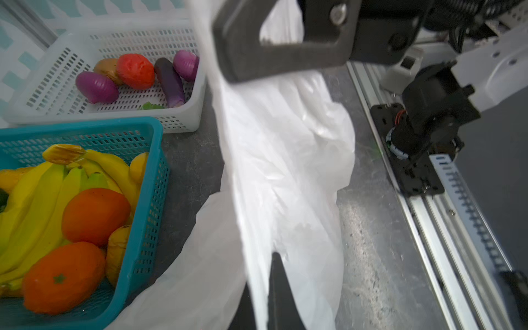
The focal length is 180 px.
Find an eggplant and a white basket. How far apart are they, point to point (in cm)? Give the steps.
Eggplant: pixel (169, 78), depth ≈ 42.8 cm
White basket: pixel (153, 35), depth ≈ 44.2 cm
Difference across the image ≈ 11.4 cm
Depth difference = 44.2 - 42.8 = 1.4 cm
Distance = √(difference across the image² + depth difference²) = √(11.4² + 1.4²) = 11.5 cm
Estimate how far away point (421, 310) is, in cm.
26.6
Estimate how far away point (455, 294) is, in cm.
27.3
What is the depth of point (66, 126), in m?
0.30
